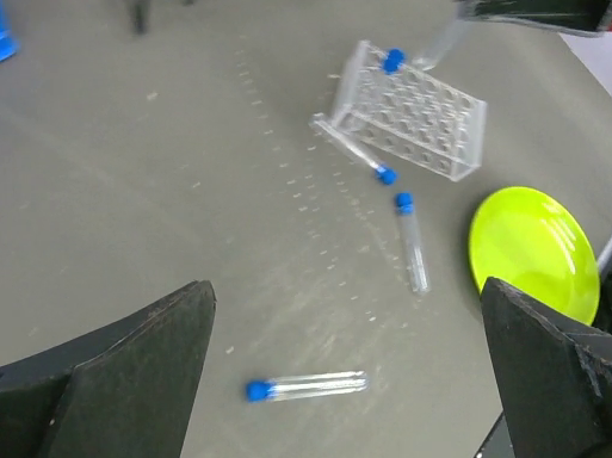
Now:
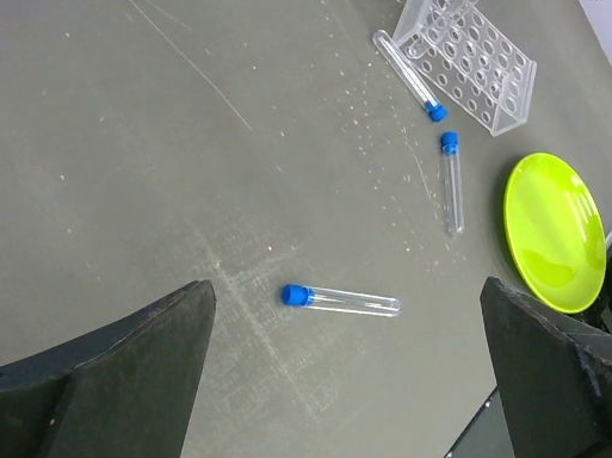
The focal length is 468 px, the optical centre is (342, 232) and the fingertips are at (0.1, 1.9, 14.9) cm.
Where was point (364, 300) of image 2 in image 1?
[331, 380]
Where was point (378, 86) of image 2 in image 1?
[322, 167]
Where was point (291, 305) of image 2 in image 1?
[256, 401]
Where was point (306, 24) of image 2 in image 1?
[242, 128]
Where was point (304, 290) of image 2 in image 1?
[267, 385]
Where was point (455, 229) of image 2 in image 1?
[420, 288]
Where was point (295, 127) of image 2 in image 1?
[239, 230]
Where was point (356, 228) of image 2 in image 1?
[314, 311]
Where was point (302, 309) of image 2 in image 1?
[267, 402]
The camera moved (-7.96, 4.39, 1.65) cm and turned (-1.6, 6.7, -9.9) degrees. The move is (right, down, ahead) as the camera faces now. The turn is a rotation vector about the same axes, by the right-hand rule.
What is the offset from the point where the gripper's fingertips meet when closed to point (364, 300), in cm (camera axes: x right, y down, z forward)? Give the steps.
Match in image 1: (331, 380)
Lens distortion: small
With the camera's turn undone = (331, 380) rotated by (1.6, -6.7, 9.9) degrees = (252, 359)
Disparity in x = 252 - 364 = -112 px
Pixels from centre = 252 - 342 = -90 px
Depth = (focal length * move right - pixels from centre * move ahead) / disparity = (468 * (-7.96) - (-90) * 1.65) / (-112) = (-3725.28 - (-148.5)) / (-112) = -3576.78 / (-112) = 31.9 cm
Right of the camera = (x - centre x) * depth / focal length = (364 - 342) * 31.9 / 468 = 1.5 cm
Down from the camera = (y - centre y) * depth / focal length = (300 - 232) * 31.9 / 468 = 4.6 cm
Offset = (right, down, depth) - fingertips = (1.5, 4.6, 31.9) - (0.1, 1.9, 14.9) = (1.4, 2.7, 17.0) cm
Between the fingers? no
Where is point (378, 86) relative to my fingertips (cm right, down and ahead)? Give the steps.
Match in image 1: (322, 167)
Lens distortion: small
With the camera's turn undone = (322, 167) rotated by (1.6, -6.7, 9.9) degrees = (280, 146)
Disparity in x = 280 - 378 = -98 px
Pixels from centre = 280 - 342 = -62 px
Depth = (focal length * move right - pixels from centre * move ahead) / disparity = (468 * (-7.96) - (-62) * 1.65) / (-98) = (-3725.28 - (-102.3)) / (-98) = -3622.98 / (-98) = 37.0 cm
Right of the camera = (x - centre x) * depth / focal length = (378 - 342) * 37.0 / 468 = 2.8 cm
Down from the camera = (y - centre y) * depth / focal length = (86 - 232) * 37.0 / 468 = -11.5 cm
Offset = (right, down, depth) - fingertips = (2.8, -11.5, 37.0) - (0.1, 1.9, 14.9) = (2.7, -13.4, 22.1) cm
Between the fingers? no
